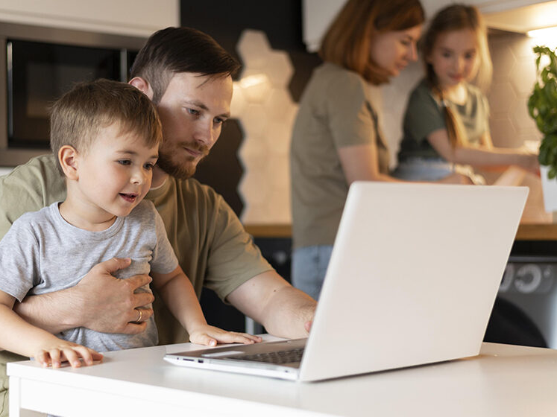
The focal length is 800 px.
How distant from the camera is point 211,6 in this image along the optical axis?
336cm

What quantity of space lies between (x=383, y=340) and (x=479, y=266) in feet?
0.51

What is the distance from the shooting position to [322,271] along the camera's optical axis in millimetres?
2537

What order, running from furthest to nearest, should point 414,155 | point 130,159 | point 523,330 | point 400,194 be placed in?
point 414,155
point 523,330
point 130,159
point 400,194

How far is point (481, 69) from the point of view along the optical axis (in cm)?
315

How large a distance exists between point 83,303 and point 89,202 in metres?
0.15

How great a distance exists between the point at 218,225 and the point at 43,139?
1.40 meters

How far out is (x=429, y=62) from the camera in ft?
10.7

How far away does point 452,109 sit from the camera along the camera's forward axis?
10.4 feet

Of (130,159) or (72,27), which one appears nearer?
(130,159)

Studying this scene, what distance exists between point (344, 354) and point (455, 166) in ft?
8.01

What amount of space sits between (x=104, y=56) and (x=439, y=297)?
7.19ft

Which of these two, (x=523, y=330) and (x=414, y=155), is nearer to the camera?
(x=523, y=330)

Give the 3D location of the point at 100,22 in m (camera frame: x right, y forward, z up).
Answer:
(-0.62, 2.79, 0.65)

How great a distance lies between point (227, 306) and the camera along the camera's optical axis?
3.25 meters

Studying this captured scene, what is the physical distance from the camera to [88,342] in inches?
44.9

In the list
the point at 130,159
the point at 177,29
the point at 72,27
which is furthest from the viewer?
the point at 72,27

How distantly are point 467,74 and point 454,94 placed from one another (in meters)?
0.09

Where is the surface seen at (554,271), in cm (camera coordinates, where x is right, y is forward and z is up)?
(76, 225, -17)

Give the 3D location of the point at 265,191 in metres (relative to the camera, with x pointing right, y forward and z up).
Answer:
(-0.06, 3.60, 0.08)

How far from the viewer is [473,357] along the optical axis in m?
1.00

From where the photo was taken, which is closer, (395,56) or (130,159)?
(130,159)

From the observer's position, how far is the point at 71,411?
0.85 metres
